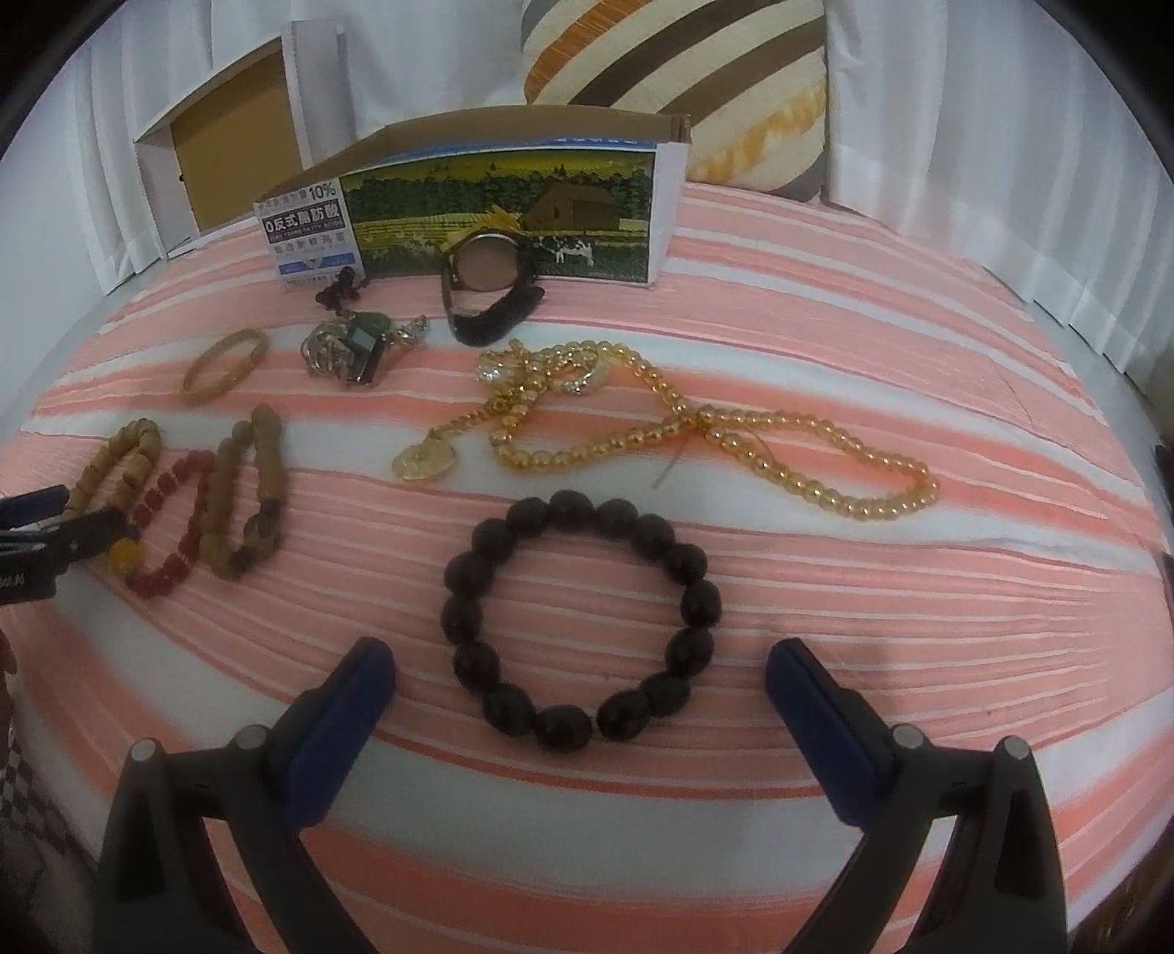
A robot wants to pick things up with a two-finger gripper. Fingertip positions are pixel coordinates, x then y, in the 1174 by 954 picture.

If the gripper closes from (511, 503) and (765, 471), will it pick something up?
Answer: No

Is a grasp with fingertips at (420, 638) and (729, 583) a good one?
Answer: Yes

